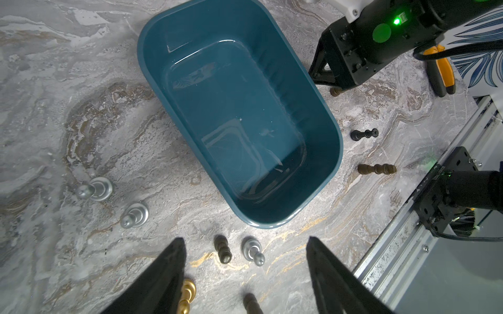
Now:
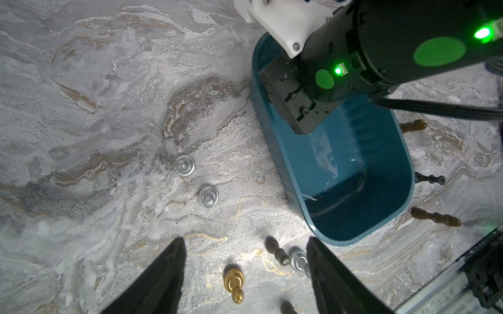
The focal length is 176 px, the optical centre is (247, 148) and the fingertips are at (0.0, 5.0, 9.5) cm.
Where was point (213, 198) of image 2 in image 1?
[140, 215]
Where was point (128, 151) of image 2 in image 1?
[25, 191]
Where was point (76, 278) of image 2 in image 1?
out of view
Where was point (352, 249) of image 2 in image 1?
[306, 221]
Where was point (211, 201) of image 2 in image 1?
[134, 220]
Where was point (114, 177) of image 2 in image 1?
[13, 225]
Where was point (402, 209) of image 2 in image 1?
[340, 171]
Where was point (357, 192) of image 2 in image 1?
[301, 164]
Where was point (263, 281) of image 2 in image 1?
[219, 282]
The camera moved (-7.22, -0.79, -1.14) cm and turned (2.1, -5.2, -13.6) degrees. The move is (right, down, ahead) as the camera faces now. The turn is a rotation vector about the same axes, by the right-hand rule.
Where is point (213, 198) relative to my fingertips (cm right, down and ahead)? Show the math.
Match in image 1: (140, 215)
Lens distortion: small
With the camera's turn undone = (140, 215) rotated by (-2.1, 5.2, 13.6) degrees = (147, 194)
Disparity in x = 147 - 213 = -66 px
Pixels from centre = 147 - 247 = -100 px
Depth = (focal length * move right - pixels from centre * move ahead) / disparity = (176 * (-7.22) - (-100) * (-1.14)) / (-66) = (-1270.72 - 114) / (-66) = -1384.72 / (-66) = 21.0 cm
Right of the camera ~ -4.1 cm
Down from the camera ~ 5.5 cm
Offset = (right, down, depth) - fingertips = (-4.1, 5.5, 21.0) - (0.0, 5.0, 9.5) = (-4.1, 0.5, 11.5) cm
Between the fingers? no
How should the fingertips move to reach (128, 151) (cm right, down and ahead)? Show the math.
Match in image 1: (25, 191)
Lens distortion: small
With the camera's turn undone = (25, 191) rotated by (-2.1, 5.2, 13.6) degrees = (57, 146)
Disparity in x = 57 - 128 = -71 px
Pixels from centre = 57 - 247 = -190 px
Depth = (focal length * move right - pixels from centre * move ahead) / disparity = (176 * (-7.22) - (-190) * (-1.14)) / (-71) = (-1270.72 - 216.6) / (-71) = -1487.32 / (-71) = 20.9 cm
Right of the camera = (x - centre x) * depth / focal length = (128 - 247) * 20.9 / 176 = -14.1 cm
Down from the camera = (y - centre y) * depth / focal length = (151 - 148) * 20.9 / 176 = 0.4 cm
Offset = (right, down, depth) - fingertips = (-14.1, 0.4, 20.9) - (0.0, 5.0, 9.5) = (-14.1, -4.6, 11.4) cm
Between the fingers? no
